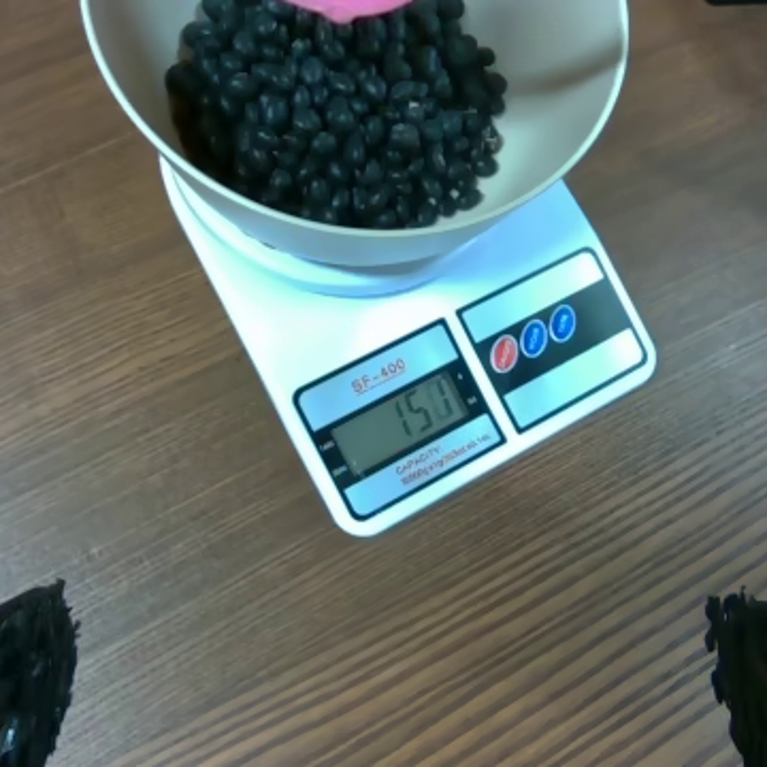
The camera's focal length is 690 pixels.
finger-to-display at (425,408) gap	17.8 cm.
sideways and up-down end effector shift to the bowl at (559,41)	Right 5.4 cm, up 7.4 cm.
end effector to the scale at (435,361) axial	17.8 cm.
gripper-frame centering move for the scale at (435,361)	Right 1.0 cm, down 3.9 cm.
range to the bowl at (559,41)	25.2 cm.
